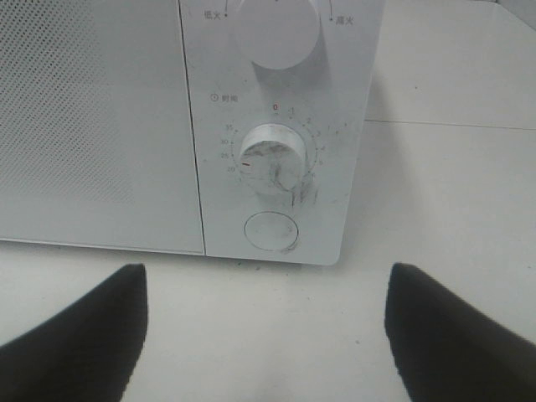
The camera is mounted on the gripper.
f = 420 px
**Question:** Could you work out how far sideways the hand has to go to line up with the round button at [270, 230]? Report lengths in centimeters.
**Answer:** right by 0.5

**Question:** Quick check: fingertips to the round button at [270, 230], along the approach axis, how far? Report lengths in centimeters.
**Answer:** 14.6

